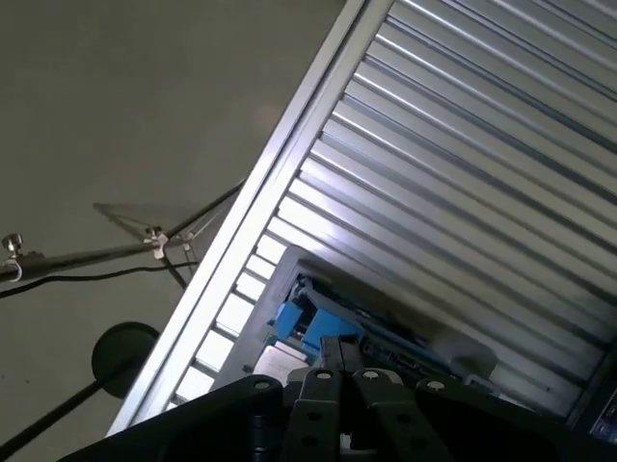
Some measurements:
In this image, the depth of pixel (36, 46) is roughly 1.29 metres.
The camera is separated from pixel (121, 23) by 1.27 metres.
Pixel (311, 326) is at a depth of 0.20 metres.
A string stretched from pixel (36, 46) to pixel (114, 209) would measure 0.63 metres.
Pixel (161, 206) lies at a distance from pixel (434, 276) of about 1.07 metres.
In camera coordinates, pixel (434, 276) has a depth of 0.36 metres.
